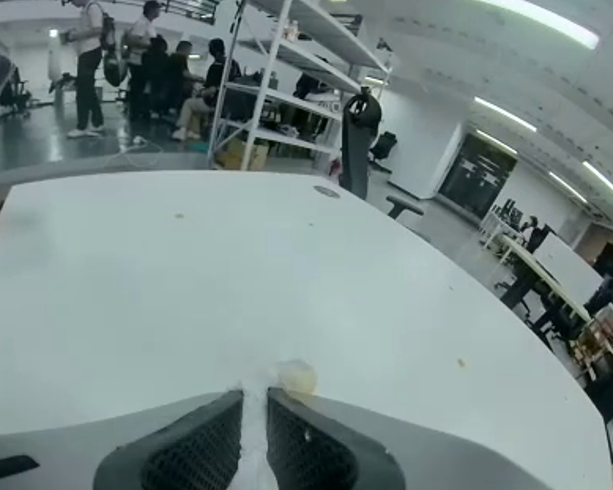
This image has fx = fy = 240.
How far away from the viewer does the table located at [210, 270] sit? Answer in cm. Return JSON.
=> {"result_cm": 17.9}
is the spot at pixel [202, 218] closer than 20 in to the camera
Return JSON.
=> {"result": true}
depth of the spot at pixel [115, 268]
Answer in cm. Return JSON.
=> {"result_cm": 14.0}
